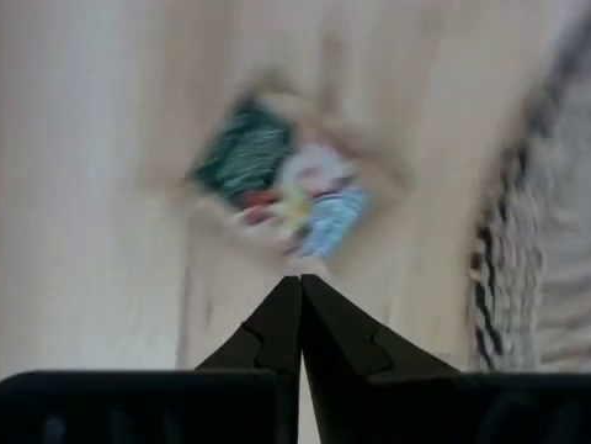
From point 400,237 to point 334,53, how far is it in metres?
0.077

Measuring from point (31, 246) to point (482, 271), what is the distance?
188mm

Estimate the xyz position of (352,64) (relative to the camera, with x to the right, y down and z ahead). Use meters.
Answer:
(0.021, -0.059, 0.153)

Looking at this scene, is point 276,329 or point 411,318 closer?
point 276,329

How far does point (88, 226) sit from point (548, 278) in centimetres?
19.1

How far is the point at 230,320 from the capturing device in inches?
6.68

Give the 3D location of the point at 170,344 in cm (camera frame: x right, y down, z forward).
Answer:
(-5.5, 5.4, 17.0)

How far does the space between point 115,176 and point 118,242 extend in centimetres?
2.7

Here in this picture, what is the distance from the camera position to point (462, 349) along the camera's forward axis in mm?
177

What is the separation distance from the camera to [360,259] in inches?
6.60

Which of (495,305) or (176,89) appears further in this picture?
(495,305)

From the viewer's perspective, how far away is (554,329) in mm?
175

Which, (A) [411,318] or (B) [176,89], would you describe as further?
(A) [411,318]

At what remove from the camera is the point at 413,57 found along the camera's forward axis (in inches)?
6.04

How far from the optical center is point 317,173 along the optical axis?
159 mm

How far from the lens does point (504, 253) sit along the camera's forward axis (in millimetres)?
168

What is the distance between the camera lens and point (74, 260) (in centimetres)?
16.1
